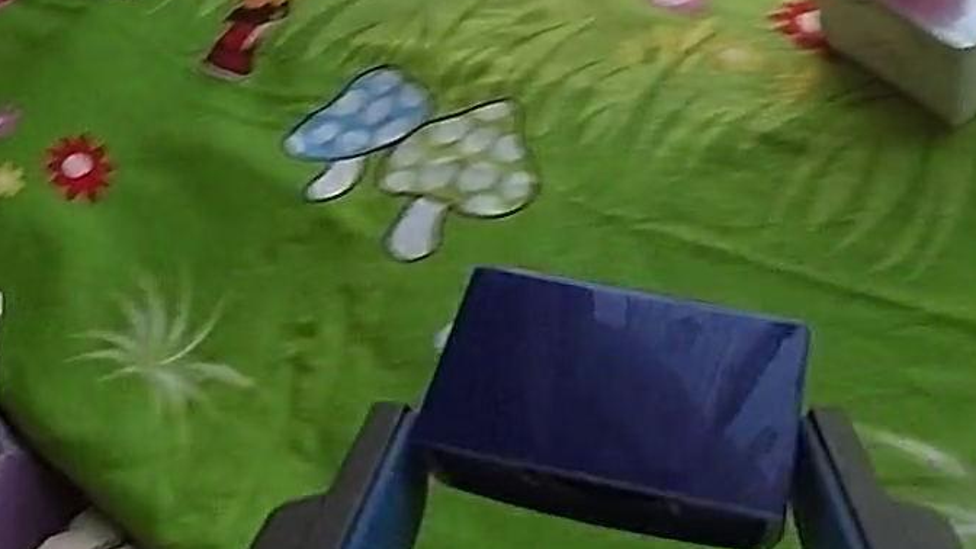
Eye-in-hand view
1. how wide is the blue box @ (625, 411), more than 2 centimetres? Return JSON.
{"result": true}
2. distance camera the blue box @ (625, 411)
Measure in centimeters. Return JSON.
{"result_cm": 10.5}
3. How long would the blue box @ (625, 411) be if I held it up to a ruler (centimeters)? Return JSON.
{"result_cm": 4.5}
